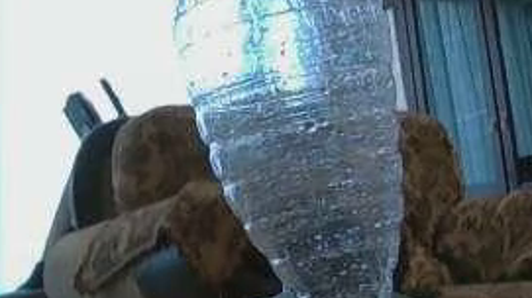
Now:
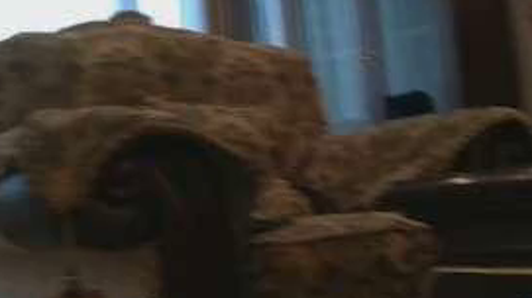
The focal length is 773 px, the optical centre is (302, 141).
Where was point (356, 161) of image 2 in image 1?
[496, 228]
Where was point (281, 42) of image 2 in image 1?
[405, 105]
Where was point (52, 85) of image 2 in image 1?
[192, 156]
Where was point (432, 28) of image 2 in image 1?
out of view
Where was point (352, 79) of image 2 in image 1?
[480, 141]
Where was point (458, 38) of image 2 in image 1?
out of view
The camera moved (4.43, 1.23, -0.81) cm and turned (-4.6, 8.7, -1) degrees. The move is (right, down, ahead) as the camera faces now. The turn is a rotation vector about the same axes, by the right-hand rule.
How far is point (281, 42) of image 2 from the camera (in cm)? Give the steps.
Match in image 1: (405, 105)
Lens distortion: small
With the camera's turn undone = (405, 105) rotated by (4.6, -8.7, 1) degrees = (288, 44)
Disparity in x = 288 − 281 = 7 px, too small to triangulate
Depth ≈ 387.3 cm
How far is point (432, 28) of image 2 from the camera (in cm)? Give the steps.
Match in image 1: out of view, so can't triangulate
Depth ≈ 317.8 cm
